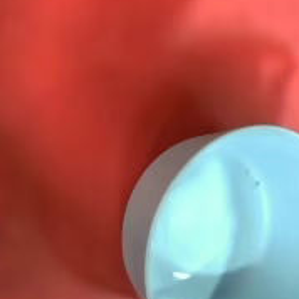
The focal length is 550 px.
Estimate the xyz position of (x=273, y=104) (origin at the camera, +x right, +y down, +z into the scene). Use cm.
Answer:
(6.9, -2.6, 32.5)

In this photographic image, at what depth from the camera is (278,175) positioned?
0.319 meters

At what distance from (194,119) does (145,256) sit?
0.080 m

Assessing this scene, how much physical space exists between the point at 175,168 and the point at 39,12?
9.8 centimetres

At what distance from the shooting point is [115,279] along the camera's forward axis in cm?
28.8

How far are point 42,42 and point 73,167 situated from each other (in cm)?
6.2

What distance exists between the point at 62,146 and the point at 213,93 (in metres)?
0.091

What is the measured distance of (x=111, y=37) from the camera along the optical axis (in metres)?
0.269

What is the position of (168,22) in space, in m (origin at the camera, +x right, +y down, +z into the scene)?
(0.010, -0.066, 0.284)

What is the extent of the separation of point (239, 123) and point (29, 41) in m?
0.130

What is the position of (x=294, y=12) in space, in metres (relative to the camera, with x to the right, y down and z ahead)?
(0.083, -0.080, 0.325)

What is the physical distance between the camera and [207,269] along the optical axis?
31.5 cm

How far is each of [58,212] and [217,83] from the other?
0.366ft

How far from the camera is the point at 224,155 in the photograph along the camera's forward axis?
30.2cm

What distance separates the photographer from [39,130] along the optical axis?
0.256 meters

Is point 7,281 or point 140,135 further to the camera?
point 140,135

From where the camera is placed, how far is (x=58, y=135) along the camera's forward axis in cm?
26.1

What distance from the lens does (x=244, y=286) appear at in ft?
1.041

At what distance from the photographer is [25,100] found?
0.822 ft
